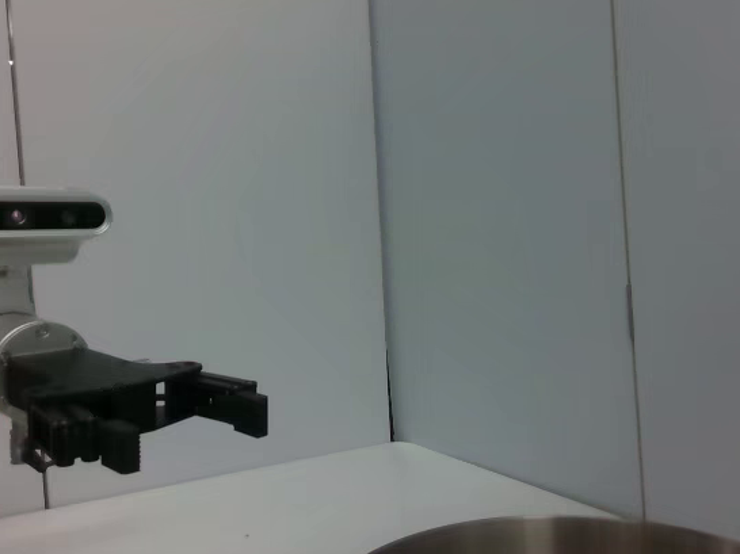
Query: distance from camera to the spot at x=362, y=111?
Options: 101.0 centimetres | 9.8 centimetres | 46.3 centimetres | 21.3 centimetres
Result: 101.0 centimetres
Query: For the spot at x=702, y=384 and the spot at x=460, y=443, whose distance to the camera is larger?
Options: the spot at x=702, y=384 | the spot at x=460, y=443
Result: the spot at x=460, y=443
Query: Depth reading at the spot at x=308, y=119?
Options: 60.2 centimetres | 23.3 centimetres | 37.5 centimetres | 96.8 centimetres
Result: 96.8 centimetres
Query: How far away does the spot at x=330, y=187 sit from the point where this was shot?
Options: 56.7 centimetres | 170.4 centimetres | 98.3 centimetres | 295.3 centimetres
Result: 98.3 centimetres
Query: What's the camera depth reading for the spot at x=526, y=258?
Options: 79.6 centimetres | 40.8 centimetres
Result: 79.6 centimetres
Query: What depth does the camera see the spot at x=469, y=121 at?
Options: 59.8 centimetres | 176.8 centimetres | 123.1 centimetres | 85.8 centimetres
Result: 85.8 centimetres
